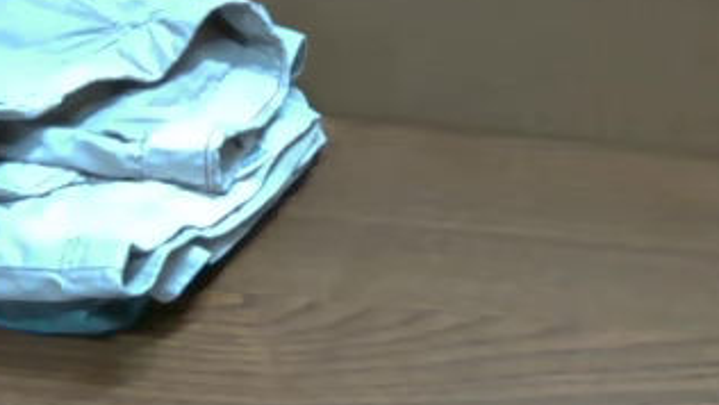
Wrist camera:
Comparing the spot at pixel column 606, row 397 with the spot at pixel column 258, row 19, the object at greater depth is the spot at pixel column 258, row 19.
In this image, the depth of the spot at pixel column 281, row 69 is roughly 49 cm.
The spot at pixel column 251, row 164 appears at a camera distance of 45 cm.
